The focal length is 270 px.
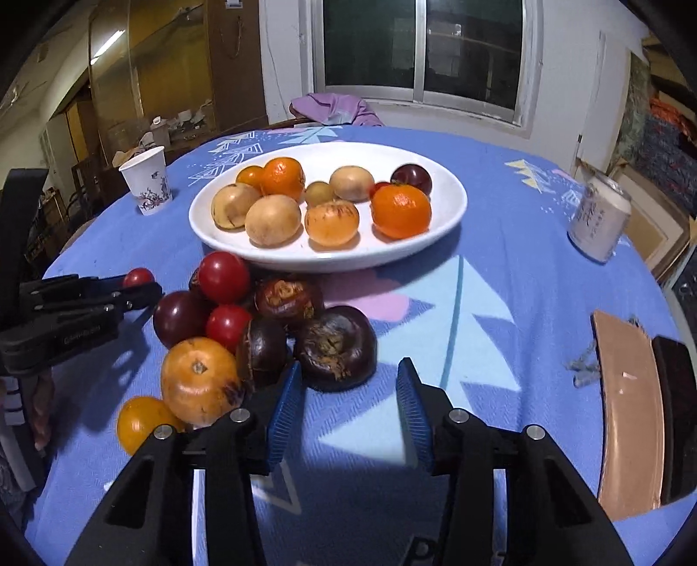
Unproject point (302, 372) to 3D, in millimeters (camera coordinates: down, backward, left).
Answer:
(37, -126, 23)

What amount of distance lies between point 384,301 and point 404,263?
4.1 centimetres

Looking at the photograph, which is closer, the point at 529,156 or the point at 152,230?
the point at 152,230

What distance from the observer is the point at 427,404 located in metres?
0.08

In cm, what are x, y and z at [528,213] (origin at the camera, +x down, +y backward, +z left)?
(-10.1, -26.4, -21.8)

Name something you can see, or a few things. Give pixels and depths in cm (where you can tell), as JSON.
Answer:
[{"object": "orange persimmon", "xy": [198, 381], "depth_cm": 10.0}, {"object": "can", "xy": [599, 224]}, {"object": "white oval dish", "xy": [453, 205]}, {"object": "dark water chestnut", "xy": [336, 348]}, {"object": "dark plum", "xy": [179, 318], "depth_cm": 12.8}]

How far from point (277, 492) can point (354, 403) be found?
60 mm

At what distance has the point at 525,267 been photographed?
0.645 feet

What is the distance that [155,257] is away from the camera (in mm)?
214

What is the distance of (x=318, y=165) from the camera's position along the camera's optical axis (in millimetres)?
308

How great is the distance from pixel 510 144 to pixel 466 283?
1.30m

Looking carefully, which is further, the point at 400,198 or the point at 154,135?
the point at 154,135

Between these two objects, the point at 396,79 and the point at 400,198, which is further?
the point at 396,79

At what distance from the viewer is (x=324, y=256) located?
0.469 ft

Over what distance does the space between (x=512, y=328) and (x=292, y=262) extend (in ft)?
0.48

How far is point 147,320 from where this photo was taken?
16.3 centimetres

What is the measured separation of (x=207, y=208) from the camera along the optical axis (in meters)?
0.22

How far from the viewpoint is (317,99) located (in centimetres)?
90.3
